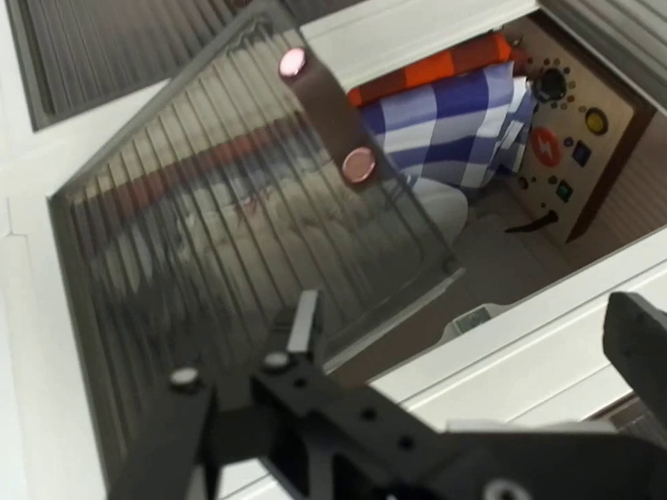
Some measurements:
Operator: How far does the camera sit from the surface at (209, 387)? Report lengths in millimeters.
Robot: 108 millimeters
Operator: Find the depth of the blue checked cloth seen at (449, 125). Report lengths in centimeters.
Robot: 42.8 centimeters
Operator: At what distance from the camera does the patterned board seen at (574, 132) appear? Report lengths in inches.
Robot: 16.6 inches
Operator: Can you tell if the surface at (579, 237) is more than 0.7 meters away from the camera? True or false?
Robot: false
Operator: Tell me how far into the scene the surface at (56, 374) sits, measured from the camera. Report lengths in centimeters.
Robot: 27.0 centimeters
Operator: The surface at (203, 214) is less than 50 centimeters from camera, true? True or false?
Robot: true
